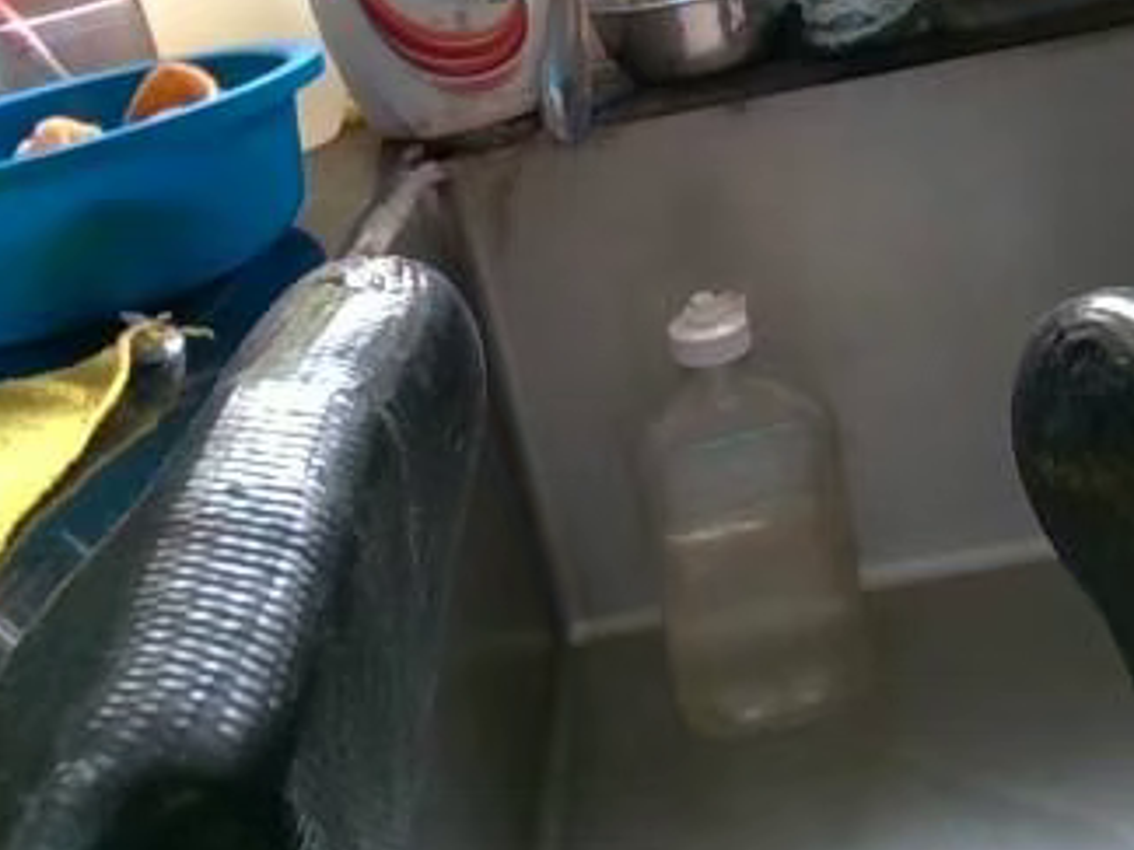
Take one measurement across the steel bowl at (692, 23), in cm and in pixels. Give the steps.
Physical size ≈ 7.3 cm
Opposite edges: (605, 42), (790, 3)
Size in pixels = sqrt((790 - 605)^2 + (42 - 3)^2) = 189 px
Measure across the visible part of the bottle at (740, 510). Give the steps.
Physical size ≈ 7.4 cm
Opposite edges: (651, 525), (841, 494)
Size in pixels = sqrt((841 - 651)^2 + (525 - 494)^2) = 193 px
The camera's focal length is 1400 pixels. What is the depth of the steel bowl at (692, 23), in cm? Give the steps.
Distance = focal length * physical size / size in pixels = 1400 * 7.3 / 189 = 54.1 cm
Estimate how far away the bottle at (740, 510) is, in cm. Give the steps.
Distance = focal length * physical size / size in pixels = 1400 * 7.4 / 193 = 53.7 cm
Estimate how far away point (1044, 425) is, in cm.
10.1
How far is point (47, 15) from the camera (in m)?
0.573
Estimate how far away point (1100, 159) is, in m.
0.544
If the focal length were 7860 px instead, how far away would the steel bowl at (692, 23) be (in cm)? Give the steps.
Distance = focal length * physical size / size in pixels = 7860 * 7.3 / 189 = 303.6 cm
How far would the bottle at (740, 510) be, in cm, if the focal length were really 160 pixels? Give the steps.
Distance = focal length * physical size / size in pixels = 160 * 7.4 / 193 = 6.1 cm
